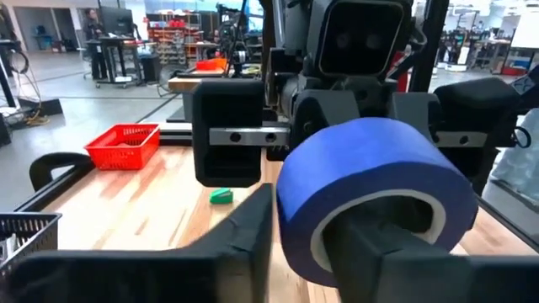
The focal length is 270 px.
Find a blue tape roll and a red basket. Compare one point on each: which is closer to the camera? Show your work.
Blue tape roll: at (367, 159), depth ≈ 7.6 cm
Red basket: at (113, 156), depth ≈ 55.2 cm
Comparison: 7.6 < 55.2
Answer: blue tape roll
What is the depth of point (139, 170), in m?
0.57
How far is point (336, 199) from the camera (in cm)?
7.9
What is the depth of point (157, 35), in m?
4.64
